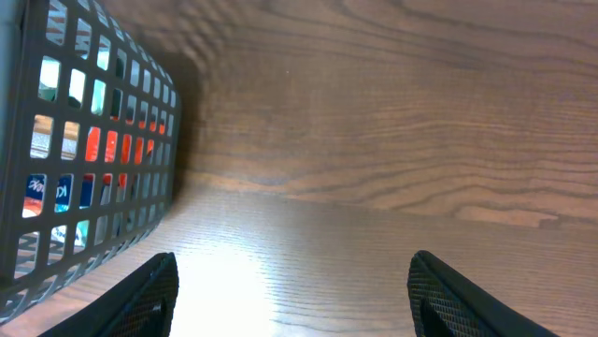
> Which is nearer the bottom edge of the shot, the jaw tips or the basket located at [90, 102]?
The jaw tips are nearer the bottom of the shot than the basket located at [90, 102].
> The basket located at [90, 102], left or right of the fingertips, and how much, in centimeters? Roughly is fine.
I'd say 15 centimeters left.
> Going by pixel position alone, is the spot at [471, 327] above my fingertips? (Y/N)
N.
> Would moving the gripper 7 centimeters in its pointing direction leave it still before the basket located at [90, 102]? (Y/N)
Y.
